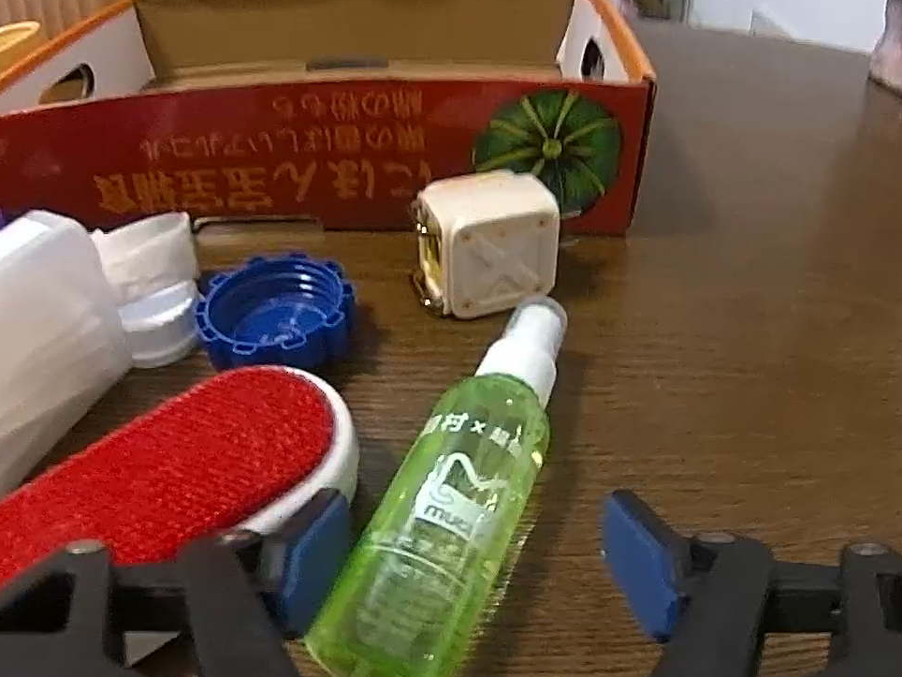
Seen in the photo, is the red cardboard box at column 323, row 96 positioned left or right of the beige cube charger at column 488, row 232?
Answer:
Left.
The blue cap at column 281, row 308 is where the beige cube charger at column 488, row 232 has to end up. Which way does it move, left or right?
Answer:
Left.
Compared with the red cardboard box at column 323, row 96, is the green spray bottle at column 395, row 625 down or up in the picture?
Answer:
Down.
